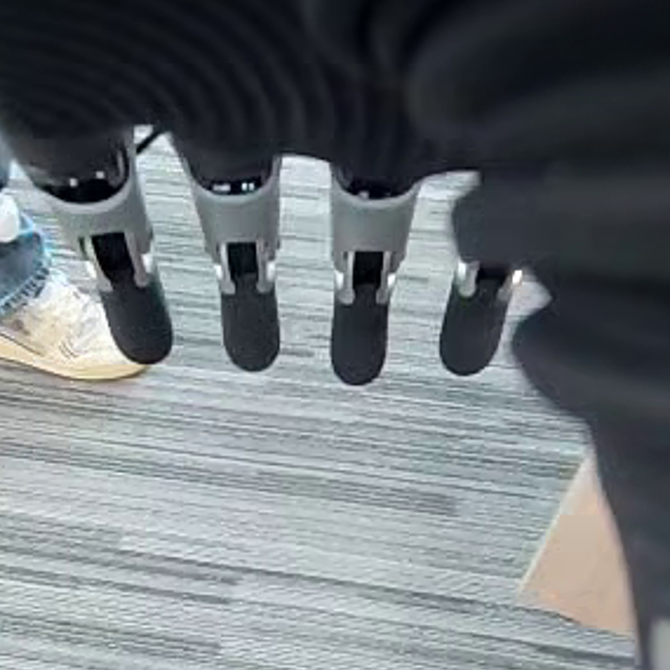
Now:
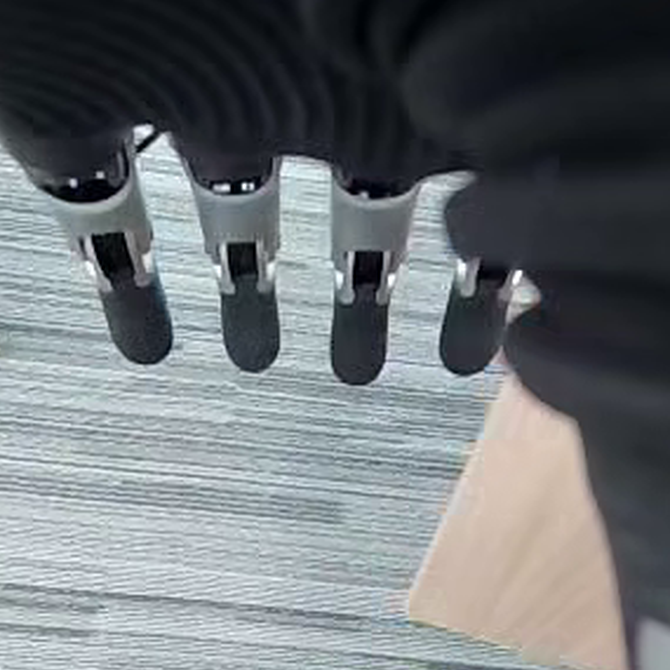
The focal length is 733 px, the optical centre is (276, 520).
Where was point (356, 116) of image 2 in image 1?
on the gripper
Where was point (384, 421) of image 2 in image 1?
[499, 424]
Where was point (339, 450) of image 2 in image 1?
[455, 449]
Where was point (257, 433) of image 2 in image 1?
[379, 432]
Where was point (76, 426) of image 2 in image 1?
[220, 424]
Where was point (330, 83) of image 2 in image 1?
on the gripper
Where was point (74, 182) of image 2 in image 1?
on the gripper
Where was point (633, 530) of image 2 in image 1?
on the gripper
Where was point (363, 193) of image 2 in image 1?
on the gripper
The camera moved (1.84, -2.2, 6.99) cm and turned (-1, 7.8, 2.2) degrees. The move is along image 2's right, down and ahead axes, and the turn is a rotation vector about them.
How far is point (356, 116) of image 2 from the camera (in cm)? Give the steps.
In image 1: it moves with the camera, so can't triangulate
Depth: about 8.1 cm
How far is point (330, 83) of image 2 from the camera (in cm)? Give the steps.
In image 1: it moves with the camera, so can't triangulate
Depth: about 7.6 cm
